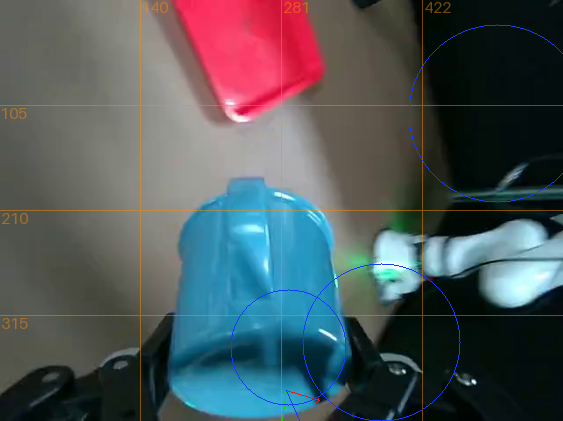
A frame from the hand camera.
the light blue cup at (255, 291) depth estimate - 11.1 centimeters
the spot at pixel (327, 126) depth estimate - 86.1 centimeters
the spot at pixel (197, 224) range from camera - 14.7 centimeters
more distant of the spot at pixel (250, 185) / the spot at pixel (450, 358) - the spot at pixel (450, 358)
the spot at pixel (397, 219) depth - 113.5 centimeters
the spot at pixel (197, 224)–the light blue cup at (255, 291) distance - 5.0 centimeters
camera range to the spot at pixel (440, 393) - 9.5 centimeters
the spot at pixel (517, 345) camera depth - 83.1 centimeters
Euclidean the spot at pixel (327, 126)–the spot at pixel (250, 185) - 77.1 centimeters
